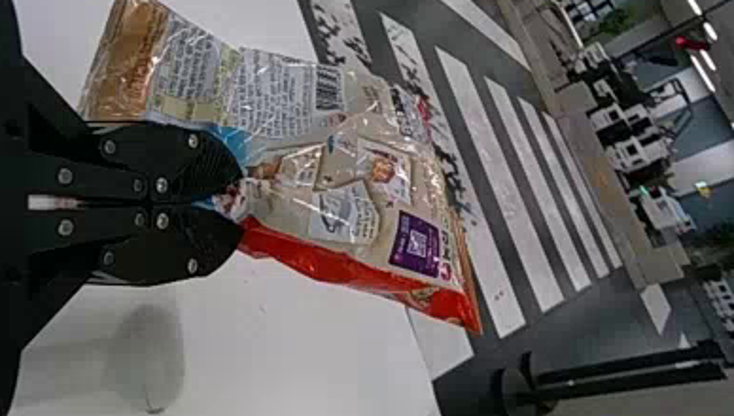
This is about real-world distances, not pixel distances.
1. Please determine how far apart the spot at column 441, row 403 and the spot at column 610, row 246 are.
453 cm
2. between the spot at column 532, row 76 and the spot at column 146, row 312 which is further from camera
the spot at column 532, row 76
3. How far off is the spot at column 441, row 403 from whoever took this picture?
169 cm
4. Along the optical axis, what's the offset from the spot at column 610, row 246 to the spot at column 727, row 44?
212 cm
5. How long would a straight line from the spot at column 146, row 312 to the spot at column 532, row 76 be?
657 cm
